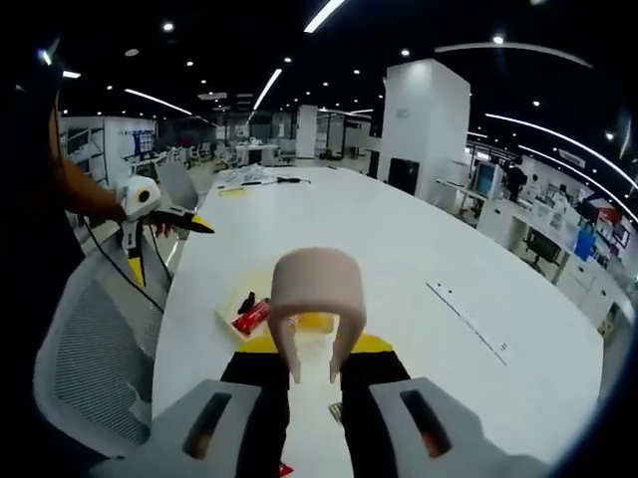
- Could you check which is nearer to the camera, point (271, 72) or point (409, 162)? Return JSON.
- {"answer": "point (409, 162)"}
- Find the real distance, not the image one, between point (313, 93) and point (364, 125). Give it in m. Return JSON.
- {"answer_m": 1.93}
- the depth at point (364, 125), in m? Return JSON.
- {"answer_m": 5.89}
